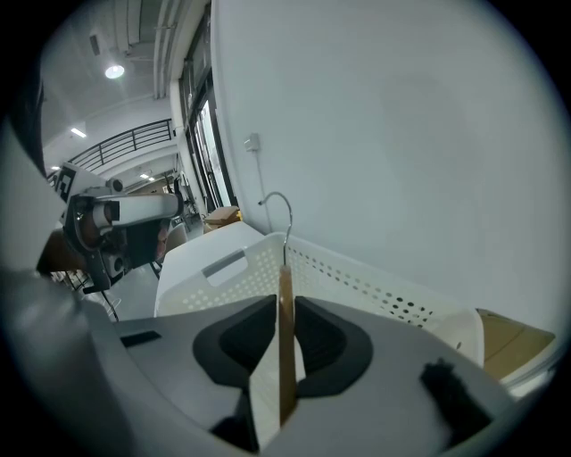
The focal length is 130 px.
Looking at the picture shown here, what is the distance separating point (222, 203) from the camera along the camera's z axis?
2.416 metres

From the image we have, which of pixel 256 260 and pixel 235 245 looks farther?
pixel 235 245

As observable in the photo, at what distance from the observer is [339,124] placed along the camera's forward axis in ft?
1.075

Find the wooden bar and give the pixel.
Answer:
(286, 312)

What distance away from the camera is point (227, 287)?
0.777 ft

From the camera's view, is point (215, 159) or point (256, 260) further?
point (215, 159)

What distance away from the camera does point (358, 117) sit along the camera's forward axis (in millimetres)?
281

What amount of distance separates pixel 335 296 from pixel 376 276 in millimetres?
97

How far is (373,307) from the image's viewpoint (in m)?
0.175

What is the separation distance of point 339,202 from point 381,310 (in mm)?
360

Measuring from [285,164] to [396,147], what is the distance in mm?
422

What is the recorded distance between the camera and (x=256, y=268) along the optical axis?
0.272m

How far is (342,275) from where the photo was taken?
20.4cm

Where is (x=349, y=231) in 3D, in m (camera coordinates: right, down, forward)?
(0.228, 0.011, 0.464)

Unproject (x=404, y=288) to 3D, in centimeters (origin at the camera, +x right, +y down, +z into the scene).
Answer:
(15.5, 7.9, 13.5)

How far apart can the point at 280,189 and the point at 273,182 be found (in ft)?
0.194

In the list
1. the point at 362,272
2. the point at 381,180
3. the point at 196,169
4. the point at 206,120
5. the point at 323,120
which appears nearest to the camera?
the point at 362,272

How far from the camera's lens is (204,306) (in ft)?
0.691

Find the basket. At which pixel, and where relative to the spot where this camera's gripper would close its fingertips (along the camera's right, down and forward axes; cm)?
(357,280), offset (11.6, 2.7, 8.0)
